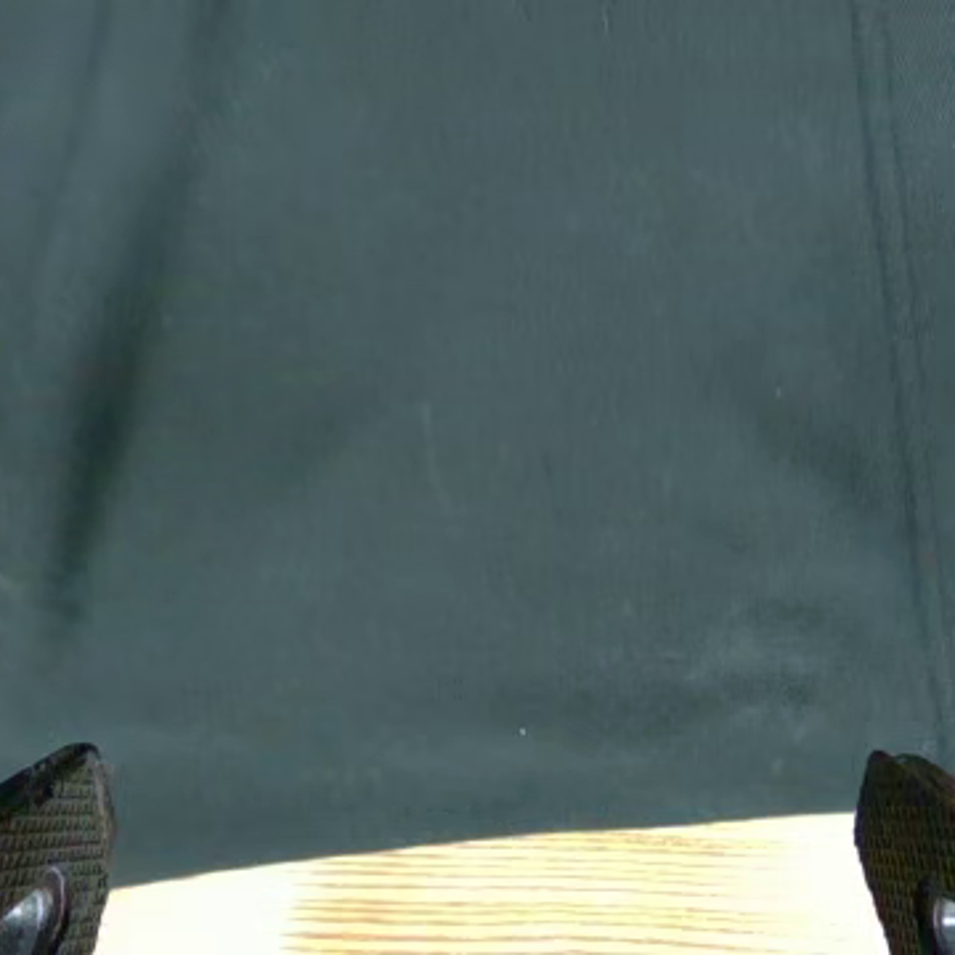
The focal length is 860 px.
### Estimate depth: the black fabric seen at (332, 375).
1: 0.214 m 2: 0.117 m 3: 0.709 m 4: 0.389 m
1

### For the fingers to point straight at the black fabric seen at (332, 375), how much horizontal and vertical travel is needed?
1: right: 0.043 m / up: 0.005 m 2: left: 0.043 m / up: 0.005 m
2

